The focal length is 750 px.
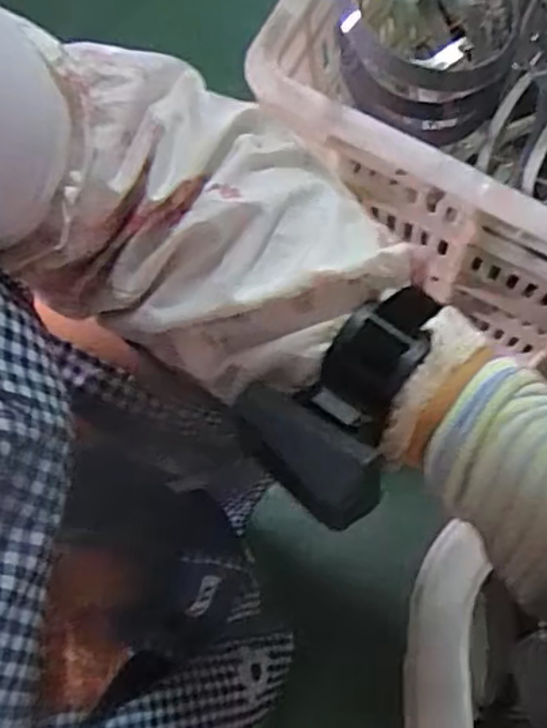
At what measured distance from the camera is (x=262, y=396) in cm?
33.0

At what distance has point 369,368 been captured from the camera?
310mm

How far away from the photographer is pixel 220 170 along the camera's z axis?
32.8cm

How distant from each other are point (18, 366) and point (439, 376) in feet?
0.547

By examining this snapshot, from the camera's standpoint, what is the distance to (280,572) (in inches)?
31.83

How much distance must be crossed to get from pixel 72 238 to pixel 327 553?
1.836 ft

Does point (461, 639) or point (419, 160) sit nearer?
point (461, 639)

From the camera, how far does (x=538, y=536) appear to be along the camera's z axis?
26.3 cm

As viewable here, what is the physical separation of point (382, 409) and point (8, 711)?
18.1 centimetres

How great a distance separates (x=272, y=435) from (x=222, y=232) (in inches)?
3.45

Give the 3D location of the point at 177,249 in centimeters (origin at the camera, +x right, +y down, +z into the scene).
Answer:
(-3.9, -5.0, 32.7)

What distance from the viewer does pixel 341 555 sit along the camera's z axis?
80.0cm

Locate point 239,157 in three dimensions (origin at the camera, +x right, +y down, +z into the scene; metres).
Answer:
(-0.014, -0.094, 0.338)

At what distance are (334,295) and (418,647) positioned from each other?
214mm

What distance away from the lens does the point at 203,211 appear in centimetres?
31.9

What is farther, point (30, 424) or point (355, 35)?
point (355, 35)

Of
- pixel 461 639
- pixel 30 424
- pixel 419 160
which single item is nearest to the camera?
pixel 30 424

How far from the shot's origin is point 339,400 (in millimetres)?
319

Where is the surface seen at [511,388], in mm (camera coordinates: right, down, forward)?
(94, 9, 286)

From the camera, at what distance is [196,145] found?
343 mm

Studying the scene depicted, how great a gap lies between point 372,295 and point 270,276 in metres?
0.044

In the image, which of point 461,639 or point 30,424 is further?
point 461,639

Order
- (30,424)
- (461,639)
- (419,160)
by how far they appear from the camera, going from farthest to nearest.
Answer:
(419,160) > (461,639) > (30,424)
